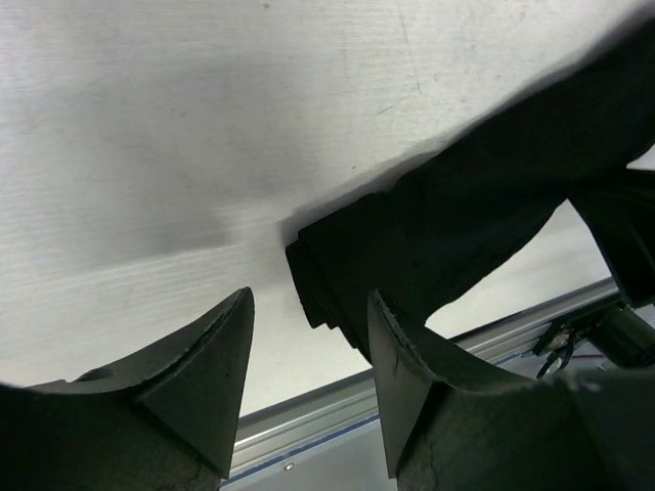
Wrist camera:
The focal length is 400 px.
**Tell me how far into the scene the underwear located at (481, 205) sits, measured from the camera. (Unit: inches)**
8.0

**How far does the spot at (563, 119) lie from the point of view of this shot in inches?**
7.7

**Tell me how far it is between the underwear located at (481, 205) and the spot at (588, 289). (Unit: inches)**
12.2

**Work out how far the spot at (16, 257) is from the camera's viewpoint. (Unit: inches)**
5.1

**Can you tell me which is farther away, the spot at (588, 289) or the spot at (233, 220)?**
spot at (588, 289)

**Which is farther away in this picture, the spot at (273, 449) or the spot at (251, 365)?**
spot at (273, 449)

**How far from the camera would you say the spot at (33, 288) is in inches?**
5.5

